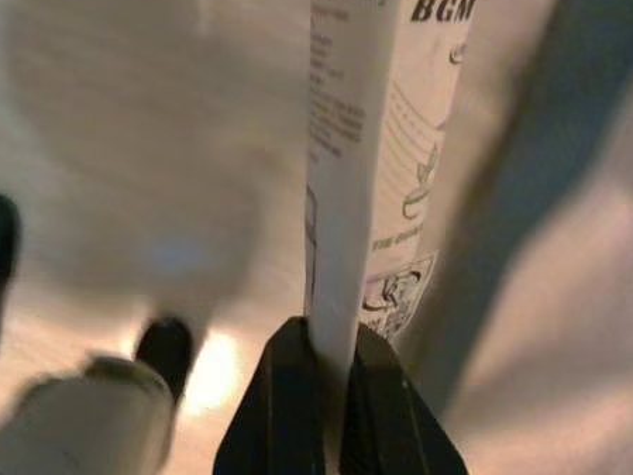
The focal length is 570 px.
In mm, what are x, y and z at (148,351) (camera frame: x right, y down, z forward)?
(-177, 120, 579)

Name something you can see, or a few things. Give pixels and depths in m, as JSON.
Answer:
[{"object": "tall white carton", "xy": [377, 119], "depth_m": 0.073}]

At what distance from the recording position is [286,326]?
0.10 m

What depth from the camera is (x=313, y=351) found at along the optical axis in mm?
86

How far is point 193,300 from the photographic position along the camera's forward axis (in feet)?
2.01

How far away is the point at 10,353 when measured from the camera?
586 millimetres

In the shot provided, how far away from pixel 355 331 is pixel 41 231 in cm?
60.0

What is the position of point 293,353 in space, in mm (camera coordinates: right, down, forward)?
(-4, 17, 85)

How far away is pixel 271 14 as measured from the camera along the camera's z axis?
611 millimetres

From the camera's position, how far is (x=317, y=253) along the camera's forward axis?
8.3 cm

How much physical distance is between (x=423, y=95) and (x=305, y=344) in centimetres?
4.0

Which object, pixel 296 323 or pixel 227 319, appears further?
pixel 227 319

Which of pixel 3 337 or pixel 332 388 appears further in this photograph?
pixel 3 337

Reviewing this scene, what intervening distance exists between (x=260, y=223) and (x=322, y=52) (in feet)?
1.81

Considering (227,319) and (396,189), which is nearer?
(396,189)

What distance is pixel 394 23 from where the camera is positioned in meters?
0.07

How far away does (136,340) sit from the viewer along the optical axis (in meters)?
0.60

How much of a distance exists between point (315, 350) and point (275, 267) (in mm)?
534
